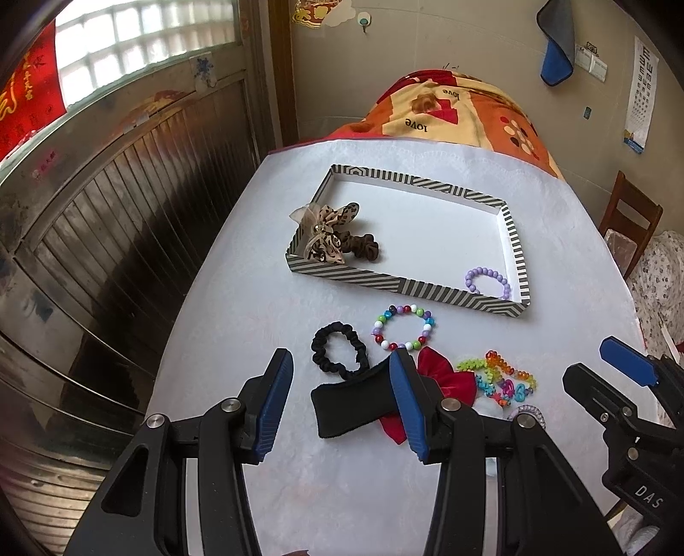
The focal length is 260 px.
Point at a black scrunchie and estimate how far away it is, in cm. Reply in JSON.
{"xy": [319, 340], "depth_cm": 28.6}
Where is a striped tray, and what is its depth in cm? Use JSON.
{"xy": [343, 273], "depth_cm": 32.6}
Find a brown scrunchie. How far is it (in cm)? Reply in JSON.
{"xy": [364, 246], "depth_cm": 35.4}
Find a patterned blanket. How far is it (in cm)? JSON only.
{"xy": [438, 105], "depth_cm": 54.2}
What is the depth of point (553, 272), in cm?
36.1
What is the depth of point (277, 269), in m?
0.357
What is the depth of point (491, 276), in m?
0.347
